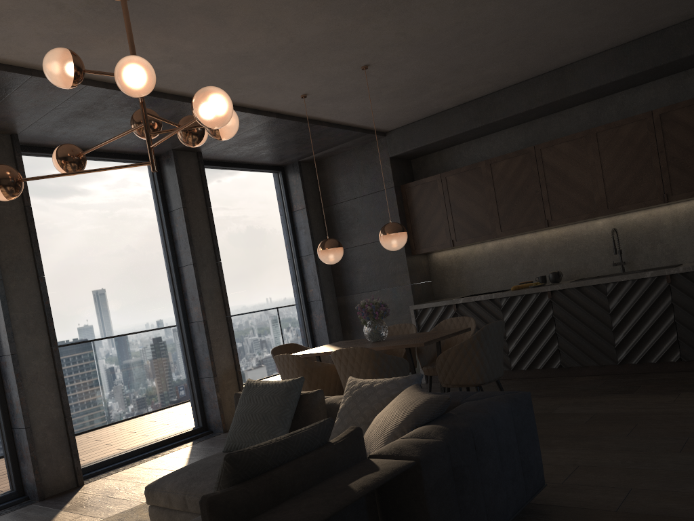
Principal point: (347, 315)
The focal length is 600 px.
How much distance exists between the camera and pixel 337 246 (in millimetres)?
5370

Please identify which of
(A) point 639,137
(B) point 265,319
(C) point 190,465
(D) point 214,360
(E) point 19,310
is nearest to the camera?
(C) point 190,465

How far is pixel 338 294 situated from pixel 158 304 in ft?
8.40

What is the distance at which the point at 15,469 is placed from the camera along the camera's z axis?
16.2 feet

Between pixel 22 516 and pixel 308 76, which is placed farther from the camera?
pixel 308 76

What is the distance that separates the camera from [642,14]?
16.0ft

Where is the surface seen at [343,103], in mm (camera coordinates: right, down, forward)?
(-36, -2061, 5826)

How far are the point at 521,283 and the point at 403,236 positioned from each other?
2.26 m

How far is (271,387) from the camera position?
3.70 m

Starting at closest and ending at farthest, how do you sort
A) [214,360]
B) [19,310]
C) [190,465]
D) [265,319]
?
[190,465], [19,310], [214,360], [265,319]

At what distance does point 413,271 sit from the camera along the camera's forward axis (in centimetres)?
734

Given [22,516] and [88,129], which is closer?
[22,516]

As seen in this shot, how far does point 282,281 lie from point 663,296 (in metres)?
4.31

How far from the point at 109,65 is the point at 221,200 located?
2.91 meters

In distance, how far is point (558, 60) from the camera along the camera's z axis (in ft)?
18.6

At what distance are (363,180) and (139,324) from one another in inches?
128

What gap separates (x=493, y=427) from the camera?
2729 mm

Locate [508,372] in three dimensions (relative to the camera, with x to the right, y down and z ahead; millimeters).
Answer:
(1770, 627, 6552)

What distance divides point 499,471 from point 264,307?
16.5ft

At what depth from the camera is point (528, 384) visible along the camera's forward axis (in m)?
6.12

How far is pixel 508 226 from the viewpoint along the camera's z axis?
6555 mm

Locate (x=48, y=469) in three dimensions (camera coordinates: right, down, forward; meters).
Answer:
(-2.46, 1.26, 4.93)

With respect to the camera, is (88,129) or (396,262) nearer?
(88,129)
